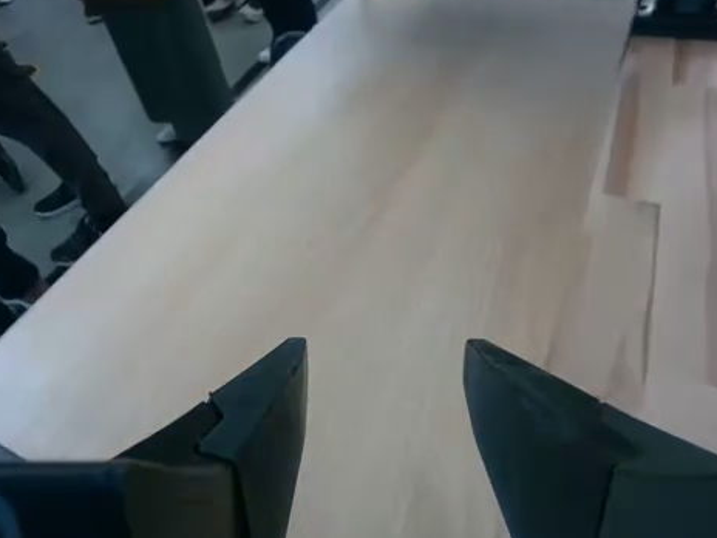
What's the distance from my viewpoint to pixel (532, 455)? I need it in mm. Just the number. 76
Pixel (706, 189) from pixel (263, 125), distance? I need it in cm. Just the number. 41.6
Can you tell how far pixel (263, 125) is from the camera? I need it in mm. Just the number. 541
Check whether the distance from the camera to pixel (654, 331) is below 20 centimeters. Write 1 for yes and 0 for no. 0
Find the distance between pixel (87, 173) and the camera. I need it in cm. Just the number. 151.2
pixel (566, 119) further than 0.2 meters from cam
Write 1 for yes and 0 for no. 1
